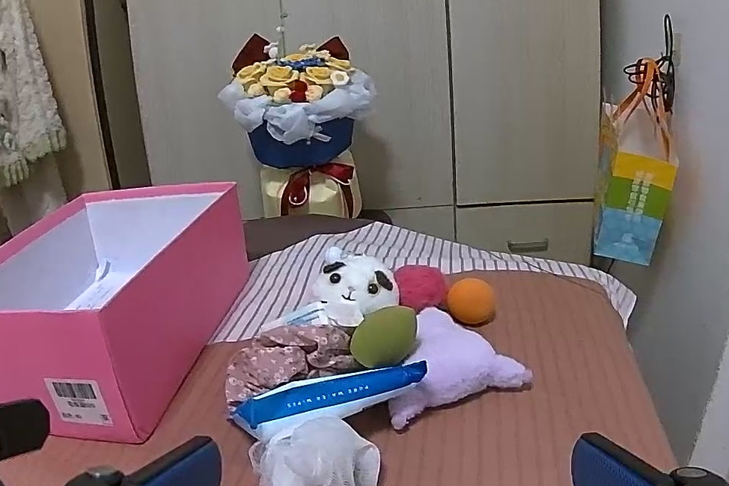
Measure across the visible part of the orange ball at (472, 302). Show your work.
Real span ≈ 4.3 cm
Edge pixels: (446, 302), (495, 302)
Span in the image = 495 − 446 = 49 px
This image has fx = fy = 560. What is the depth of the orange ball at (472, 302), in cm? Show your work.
Depth = focal length × real span ÷ span in the image = 560 × 4.3 ÷ 49 = 49.1 cm
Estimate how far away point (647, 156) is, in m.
0.768
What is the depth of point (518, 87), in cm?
113.0
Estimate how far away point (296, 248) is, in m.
0.649
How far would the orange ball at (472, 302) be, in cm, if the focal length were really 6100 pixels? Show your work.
Depth = focal length × real span ÷ span in the image = 6100 × 4.3 ÷ 49 = 535.3 cm
